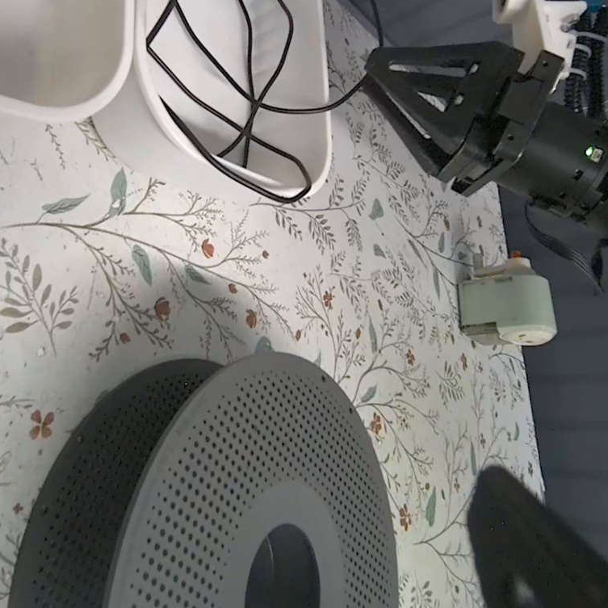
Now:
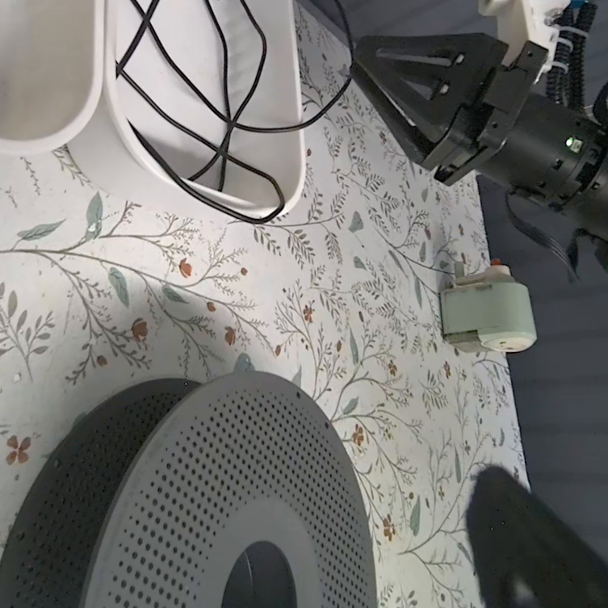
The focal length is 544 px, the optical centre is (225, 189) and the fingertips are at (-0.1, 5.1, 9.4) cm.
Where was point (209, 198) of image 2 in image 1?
[239, 175]
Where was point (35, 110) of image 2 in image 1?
[63, 79]
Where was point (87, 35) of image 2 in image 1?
[117, 6]
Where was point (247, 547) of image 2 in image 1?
[272, 529]
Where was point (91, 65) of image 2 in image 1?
[121, 37]
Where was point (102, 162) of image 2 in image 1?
[128, 137]
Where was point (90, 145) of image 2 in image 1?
[117, 119]
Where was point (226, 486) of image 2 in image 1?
[252, 467]
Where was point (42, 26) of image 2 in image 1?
out of view
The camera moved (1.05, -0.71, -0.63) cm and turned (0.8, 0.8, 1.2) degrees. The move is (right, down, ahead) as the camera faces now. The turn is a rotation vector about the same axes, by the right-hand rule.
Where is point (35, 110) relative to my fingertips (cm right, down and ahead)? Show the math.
Same point in image 1: (63, 79)
Lens distortion: small, but non-square pixels can throw off triangulation
Depth by eye ≈ 26.4 cm
Right of the camera ≈ -9.2 cm
Down from the camera ≈ -3.6 cm
From the fingertips = (right, down, depth) - fingertips = (-9.2, -3.6, 26.4) - (-0.1, 5.1, 9.4) = (-9.1, -8.7, 17.0) cm
Would the fingertips close on that exact spot? no
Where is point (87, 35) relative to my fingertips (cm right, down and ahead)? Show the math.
Same point in image 1: (117, 6)
Lens distortion: small, but non-square pixels can throw off triangulation
Depth by eye ≈ 26.2 cm
Right of the camera ≈ -6.6 cm
Down from the camera ≈ -6.9 cm
From the fingertips = (right, down, depth) - fingertips = (-6.6, -6.9, 26.2) - (-0.1, 5.1, 9.4) = (-6.5, -12.0, 16.8) cm
Would the fingertips close on that exact spot? no
